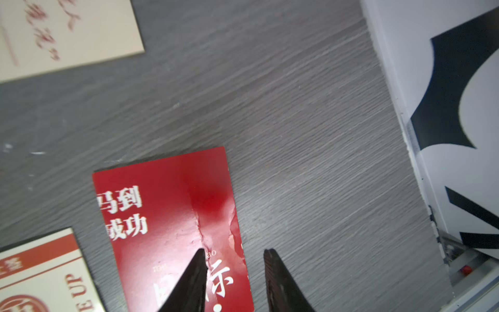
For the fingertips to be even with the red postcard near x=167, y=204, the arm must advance 4.3 centimetres.
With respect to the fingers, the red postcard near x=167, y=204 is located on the left.
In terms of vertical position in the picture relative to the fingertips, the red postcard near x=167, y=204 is further up.
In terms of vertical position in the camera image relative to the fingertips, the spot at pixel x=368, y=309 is further down.
